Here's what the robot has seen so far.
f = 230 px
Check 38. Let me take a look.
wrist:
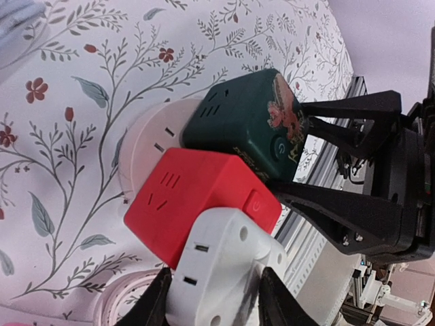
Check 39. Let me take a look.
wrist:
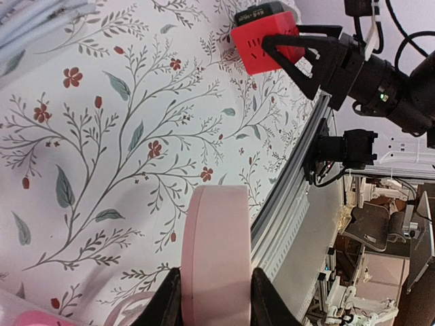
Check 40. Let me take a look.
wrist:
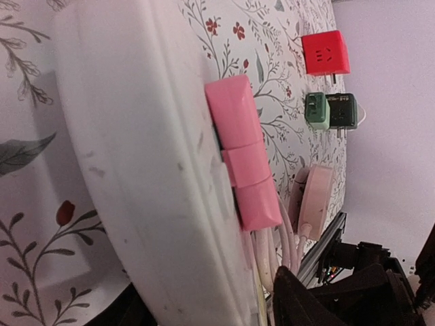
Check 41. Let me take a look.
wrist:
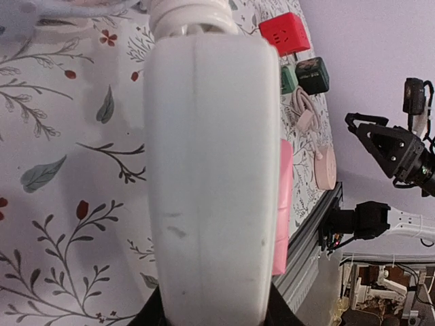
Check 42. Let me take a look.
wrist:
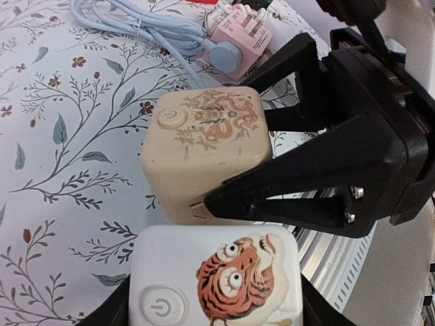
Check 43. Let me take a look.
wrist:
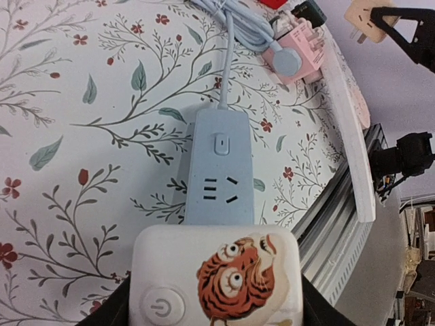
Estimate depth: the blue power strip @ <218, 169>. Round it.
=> 6 in.
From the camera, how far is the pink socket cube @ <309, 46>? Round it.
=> 10 in.
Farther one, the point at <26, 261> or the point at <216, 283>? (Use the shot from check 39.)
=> The point at <26, 261>.
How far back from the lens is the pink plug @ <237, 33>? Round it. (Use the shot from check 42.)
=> 9 in.
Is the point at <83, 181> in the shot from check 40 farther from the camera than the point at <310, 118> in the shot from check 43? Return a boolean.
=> False
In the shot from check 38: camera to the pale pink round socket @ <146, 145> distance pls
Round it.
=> 6 in.
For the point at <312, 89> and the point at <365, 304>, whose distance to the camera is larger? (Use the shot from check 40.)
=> The point at <312, 89>.
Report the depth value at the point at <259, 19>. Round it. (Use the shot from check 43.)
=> 10 in.
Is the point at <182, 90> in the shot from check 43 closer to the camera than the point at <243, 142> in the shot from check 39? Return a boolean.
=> True
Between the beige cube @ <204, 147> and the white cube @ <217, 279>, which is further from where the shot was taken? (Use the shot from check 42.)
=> The beige cube.
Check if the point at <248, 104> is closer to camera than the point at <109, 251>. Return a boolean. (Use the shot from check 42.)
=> True
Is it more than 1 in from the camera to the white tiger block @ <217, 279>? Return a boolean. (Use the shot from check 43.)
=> True
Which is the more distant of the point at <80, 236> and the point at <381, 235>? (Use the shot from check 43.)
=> The point at <381, 235>.
